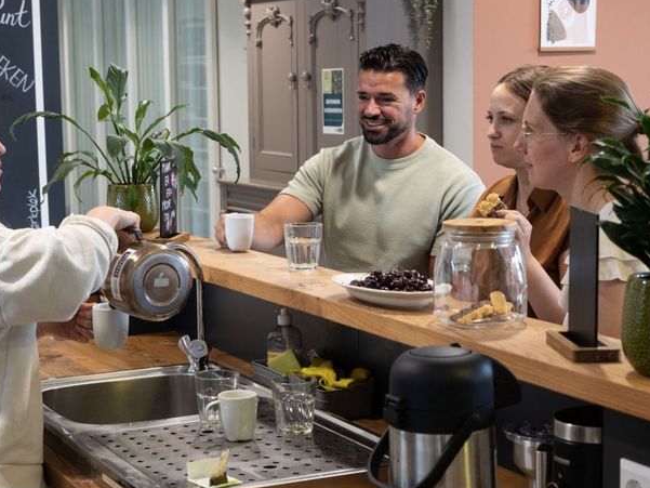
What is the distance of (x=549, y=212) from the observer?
2.81 metres

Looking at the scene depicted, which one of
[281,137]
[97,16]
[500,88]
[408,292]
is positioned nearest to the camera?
[408,292]

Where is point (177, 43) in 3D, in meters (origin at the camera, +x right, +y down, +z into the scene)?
(-1.15, -1.57, 9.35)

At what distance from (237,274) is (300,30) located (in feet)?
14.2

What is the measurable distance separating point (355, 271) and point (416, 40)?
2.81 metres

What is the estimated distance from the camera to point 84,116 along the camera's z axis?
1125 centimetres

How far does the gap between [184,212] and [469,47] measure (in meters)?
4.13

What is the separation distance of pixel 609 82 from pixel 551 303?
0.44 metres

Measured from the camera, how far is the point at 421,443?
156 centimetres

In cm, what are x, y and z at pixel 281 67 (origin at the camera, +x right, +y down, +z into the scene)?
(-26, -106, 715)

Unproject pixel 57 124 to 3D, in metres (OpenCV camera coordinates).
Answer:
(-1.02, -0.46, 4.55)

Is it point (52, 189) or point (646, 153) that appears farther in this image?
point (52, 189)

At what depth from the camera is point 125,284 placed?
2.31m

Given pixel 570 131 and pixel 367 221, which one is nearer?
pixel 570 131

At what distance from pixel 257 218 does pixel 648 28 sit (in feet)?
12.0

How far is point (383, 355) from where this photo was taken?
249 centimetres

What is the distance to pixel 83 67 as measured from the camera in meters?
11.3

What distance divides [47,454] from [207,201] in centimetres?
681

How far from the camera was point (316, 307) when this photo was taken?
2.37 meters

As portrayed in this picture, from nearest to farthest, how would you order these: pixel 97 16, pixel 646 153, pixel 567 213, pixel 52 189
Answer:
pixel 646 153, pixel 567 213, pixel 52 189, pixel 97 16

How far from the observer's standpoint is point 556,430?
1.79 m

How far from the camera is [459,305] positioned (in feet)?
6.56

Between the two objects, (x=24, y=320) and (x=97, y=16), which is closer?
(x=24, y=320)
